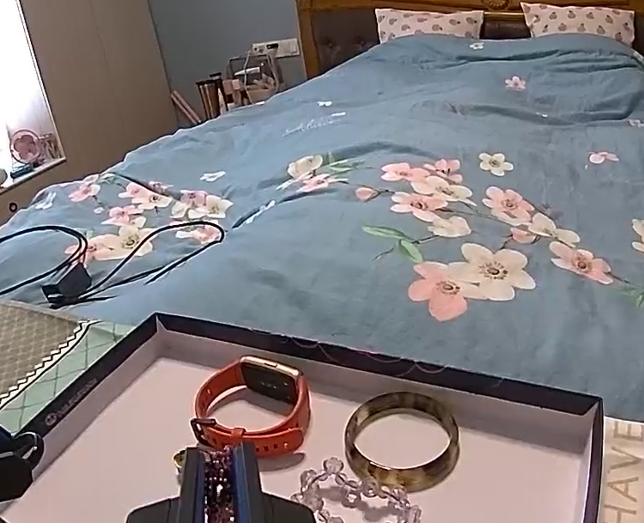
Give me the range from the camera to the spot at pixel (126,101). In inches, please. 102.1 in.
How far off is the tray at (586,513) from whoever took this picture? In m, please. 0.199 m.
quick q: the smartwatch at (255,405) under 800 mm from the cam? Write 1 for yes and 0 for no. 1
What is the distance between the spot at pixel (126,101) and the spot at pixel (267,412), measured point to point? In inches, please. 105.1 in.
